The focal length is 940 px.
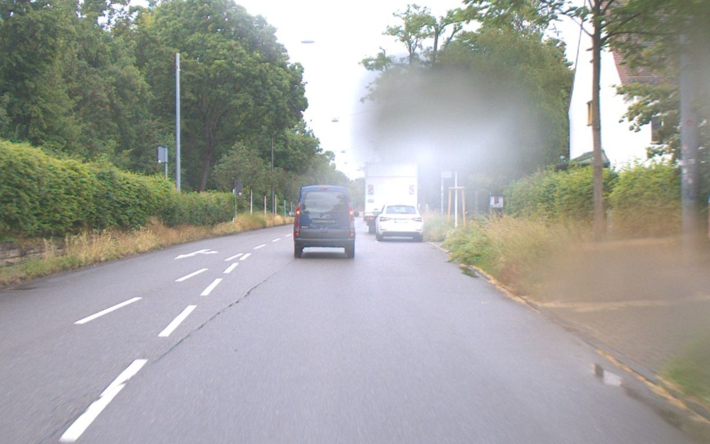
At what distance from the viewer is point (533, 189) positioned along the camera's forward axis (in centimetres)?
3664

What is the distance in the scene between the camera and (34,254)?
20052 millimetres

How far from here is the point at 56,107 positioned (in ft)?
127

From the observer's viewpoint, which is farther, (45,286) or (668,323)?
(45,286)

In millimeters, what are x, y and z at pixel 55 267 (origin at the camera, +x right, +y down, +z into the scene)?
(-6515, 935, 20349)

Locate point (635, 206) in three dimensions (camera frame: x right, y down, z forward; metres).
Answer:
(6.95, -0.37, 23.46)

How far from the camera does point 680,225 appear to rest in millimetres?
20153

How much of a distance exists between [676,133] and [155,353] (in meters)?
13.4

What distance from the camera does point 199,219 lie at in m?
41.4

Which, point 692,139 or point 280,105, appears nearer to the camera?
point 692,139

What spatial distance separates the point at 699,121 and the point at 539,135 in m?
41.8

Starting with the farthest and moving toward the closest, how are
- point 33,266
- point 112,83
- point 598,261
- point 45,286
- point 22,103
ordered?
1. point 112,83
2. point 22,103
3. point 33,266
4. point 45,286
5. point 598,261

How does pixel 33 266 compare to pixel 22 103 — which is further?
pixel 22 103

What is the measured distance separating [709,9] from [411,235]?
942 inches

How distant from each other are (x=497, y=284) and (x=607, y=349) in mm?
7541

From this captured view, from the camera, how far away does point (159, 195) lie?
3112 cm

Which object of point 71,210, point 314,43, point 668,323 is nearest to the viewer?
point 668,323

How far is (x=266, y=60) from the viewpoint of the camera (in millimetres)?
78197

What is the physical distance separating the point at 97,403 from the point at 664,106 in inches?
586

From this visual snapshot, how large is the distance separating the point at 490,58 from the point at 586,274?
59.7 metres

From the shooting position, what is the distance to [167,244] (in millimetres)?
31731

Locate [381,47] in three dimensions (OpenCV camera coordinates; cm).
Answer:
(206, -1294, 7269)

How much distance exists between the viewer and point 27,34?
125 ft
